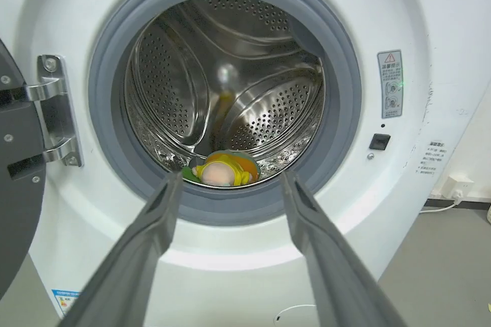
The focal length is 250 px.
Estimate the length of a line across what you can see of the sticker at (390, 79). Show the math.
True size ~ 8.1 cm
Endpoints: (389, 51), (393, 116)
Apparent size = sqrt((393 - 389)**2 + (116 - 51)**2) = 65 px
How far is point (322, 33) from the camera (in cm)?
26.3
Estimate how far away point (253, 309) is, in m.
0.48
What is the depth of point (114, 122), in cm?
32.0
